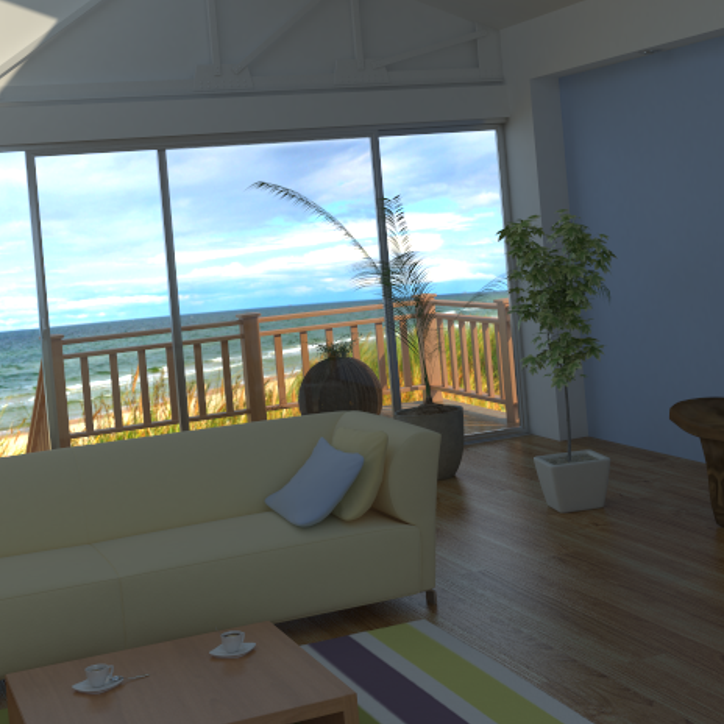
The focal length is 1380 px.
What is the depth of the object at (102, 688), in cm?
384.3
